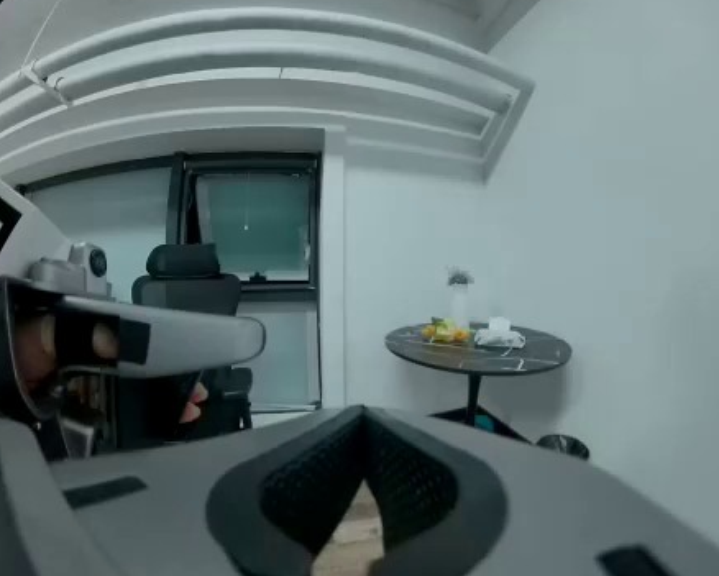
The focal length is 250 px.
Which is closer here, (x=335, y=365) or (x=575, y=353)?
(x=575, y=353)

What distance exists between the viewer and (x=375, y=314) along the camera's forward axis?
1.364m

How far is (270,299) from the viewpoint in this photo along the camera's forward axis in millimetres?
1531

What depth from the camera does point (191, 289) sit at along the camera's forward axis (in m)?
1.040

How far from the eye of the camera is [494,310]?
1434 millimetres

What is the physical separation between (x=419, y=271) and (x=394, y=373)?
61.7cm

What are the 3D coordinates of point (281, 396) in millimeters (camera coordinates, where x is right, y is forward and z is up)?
(-546, 1609, -750)

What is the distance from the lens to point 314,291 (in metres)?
1.553

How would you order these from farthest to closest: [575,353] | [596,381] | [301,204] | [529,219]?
1. [301,204]
2. [529,219]
3. [575,353]
4. [596,381]

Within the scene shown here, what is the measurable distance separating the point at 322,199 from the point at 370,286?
528 mm

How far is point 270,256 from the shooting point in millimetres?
1705

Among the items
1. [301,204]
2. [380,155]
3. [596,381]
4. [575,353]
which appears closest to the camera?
[596,381]

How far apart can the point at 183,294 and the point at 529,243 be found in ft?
5.737

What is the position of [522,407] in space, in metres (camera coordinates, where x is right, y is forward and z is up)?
(0.915, 1.150, -0.680)

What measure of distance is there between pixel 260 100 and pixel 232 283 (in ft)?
3.407

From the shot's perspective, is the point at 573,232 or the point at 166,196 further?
the point at 166,196

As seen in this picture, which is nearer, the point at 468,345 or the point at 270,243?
the point at 468,345

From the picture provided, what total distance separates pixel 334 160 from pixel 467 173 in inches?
33.90

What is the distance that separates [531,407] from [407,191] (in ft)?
4.628

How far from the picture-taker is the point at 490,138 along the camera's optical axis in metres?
1.361

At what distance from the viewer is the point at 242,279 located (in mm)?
1690

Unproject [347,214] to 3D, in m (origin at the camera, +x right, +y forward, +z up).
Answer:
(-0.069, 1.310, 0.400)

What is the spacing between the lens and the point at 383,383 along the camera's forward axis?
54.78 inches
